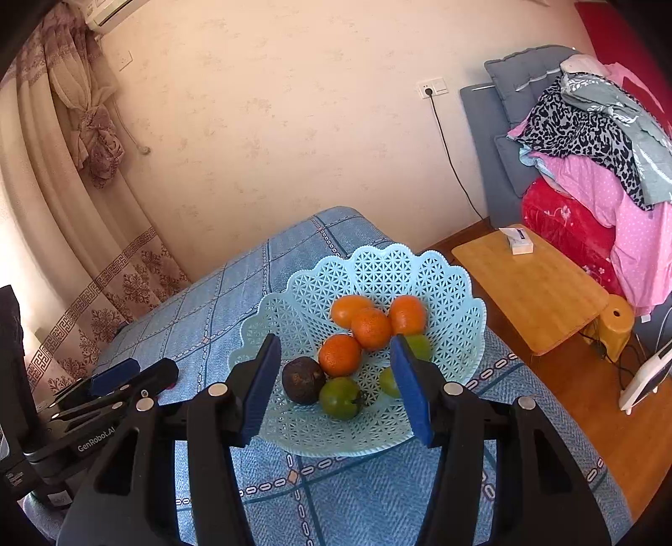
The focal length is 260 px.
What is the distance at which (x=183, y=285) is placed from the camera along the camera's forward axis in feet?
3.82

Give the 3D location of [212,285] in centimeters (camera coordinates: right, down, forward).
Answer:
(-26.9, 2.3, 53.5)

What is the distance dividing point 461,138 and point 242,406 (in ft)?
4.87

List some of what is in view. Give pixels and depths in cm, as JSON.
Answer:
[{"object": "white box", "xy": [519, 242], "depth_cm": 77.6}, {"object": "dark brown fruit", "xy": [303, 380], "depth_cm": 19.4}, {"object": "wooden side table", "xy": [529, 290], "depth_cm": 65.2}, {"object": "light blue lattice basket", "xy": [378, 269], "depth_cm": 27.5}]

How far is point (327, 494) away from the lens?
13.6 cm

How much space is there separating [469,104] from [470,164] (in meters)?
0.35

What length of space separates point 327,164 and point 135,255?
1.00m

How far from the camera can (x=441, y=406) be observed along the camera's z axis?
72 mm

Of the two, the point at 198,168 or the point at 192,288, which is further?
the point at 198,168

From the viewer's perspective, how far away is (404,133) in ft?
3.54

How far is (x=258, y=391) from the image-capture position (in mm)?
85

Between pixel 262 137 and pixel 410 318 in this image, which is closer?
pixel 410 318

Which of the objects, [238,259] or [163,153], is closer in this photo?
[238,259]

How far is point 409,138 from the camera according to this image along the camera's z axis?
109.4cm

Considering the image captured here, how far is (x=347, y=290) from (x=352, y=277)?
0.02m

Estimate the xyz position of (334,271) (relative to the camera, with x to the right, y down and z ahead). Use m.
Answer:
(0.002, -0.004, 0.290)

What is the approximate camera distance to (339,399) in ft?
0.57

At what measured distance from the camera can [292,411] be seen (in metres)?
0.19
